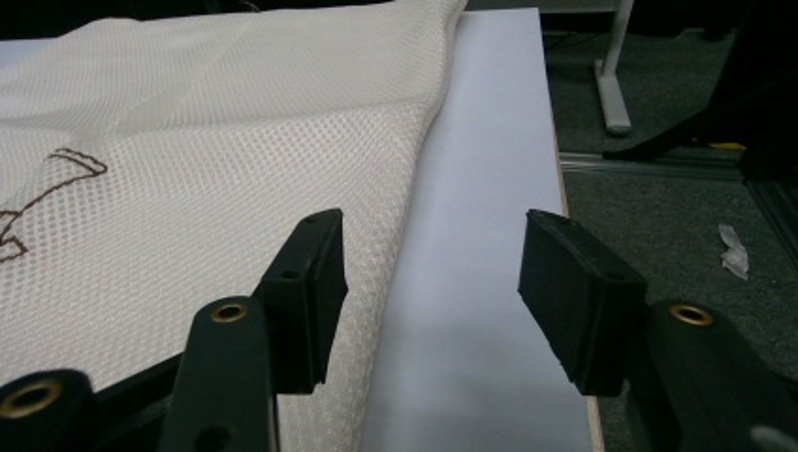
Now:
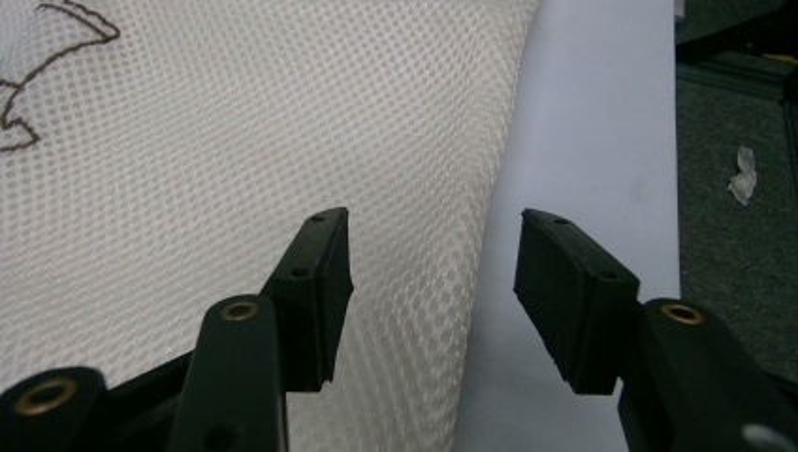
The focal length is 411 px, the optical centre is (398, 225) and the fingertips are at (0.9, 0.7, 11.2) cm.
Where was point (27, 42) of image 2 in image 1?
[31, 181]
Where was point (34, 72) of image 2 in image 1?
[33, 202]
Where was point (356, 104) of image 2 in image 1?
[289, 192]
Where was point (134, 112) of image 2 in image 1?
[110, 223]
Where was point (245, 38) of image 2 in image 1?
[204, 158]
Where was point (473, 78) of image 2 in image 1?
[379, 157]
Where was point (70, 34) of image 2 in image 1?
[67, 172]
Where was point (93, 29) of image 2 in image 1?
[85, 167]
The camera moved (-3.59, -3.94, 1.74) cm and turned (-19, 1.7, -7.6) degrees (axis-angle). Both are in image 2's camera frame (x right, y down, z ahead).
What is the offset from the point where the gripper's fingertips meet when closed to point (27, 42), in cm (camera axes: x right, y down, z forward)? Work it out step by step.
In image 1: (31, 181)
Lens distortion: small
Without the rotation = (31, 181) rotated by (19, -1.7, 7.6) degrees = (-19, -31)
Shift in y = -31 - 42 = -73 px
Pixels from centre = -31 - 225 = -256 px
Depth = (focal length · move down - pixels from centre · move ahead) / shift = (411 · (-3.94) - (-256) · 1.74) / (-73) = (-1619.34 - (-445.44)) / (-73) = -1173.9 / (-73) = 16.1 cm
Right of the camera = (x - centre x) · depth / focal length = (27 - 398) · 16.1 / 411 = -14.5 cm
Down from the camera = (y - centre y) · depth / focal length = (42 - 225) · 16.1 / 411 = -7.2 cm
Offset = (right, down, depth) - fingertips = (-14.5, -7.2, 16.1) - (0.9, 0.7, 11.2) = (-15.4, -7.9, 4.9) cm
Would the fingertips close on that exact spot? no
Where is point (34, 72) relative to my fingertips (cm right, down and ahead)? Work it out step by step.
In image 1: (33, 202)
Lens distortion: small
Without the rotation = (33, 202) rotated by (19, -1.7, 7.6) degrees = (-12, -3)
Shift in y = -3 - 72 = -75 px
Pixels from centre = -3 - 225 = -228 px
Depth = (focal length · move down - pixels from centre · move ahead) / shift = (411 · (-3.94) - (-228) · 1.74) / (-75) = (-1619.34 - (-396.72)) / (-75) = -1222.62 / (-75) = 16.3 cm
Right of the camera ≈ -14.6 cm
Down from the camera ≈ -6.1 cm
Offset = (right, down, depth) - fingertips = (-14.6, -6.1, 16.3) - (0.9, 0.7, 11.2) = (-15.5, -6.8, 5.1) cm
Would the fingertips close on that exact spot? no
